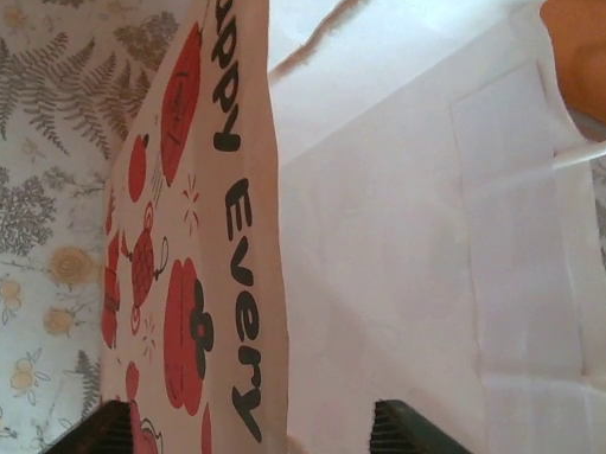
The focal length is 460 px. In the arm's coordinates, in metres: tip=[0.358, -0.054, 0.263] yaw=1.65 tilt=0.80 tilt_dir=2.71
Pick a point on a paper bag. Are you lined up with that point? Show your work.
Paper bag: pixel (195, 317)
Spot straight below the gripper: (87, 384)
Gap right in the image: about 0.007 m
Gap up in the image: about 0.028 m
Image right, in the arm's axes = (cos(yaw), sin(yaw)) = (cos(1.65), sin(1.65)) = (-0.079, 0.997)
Image up, in the arm's axes = (-sin(yaw), cos(yaw)) = (-0.997, -0.079)
Move = gap right * image right + gap up * image up = 0.007 * (-0.079, 0.997) + 0.028 * (-0.997, -0.079) = (-0.028, 0.005) m
Target = tip + move = (0.358, -0.054) + (-0.028, 0.005) = (0.330, -0.049) m
Distance to move = sqrt((-0.028)^2 + 0.005^2) = 0.028 m
Lined up (within 0.02 m)? 0.028 >= 0.02, so no
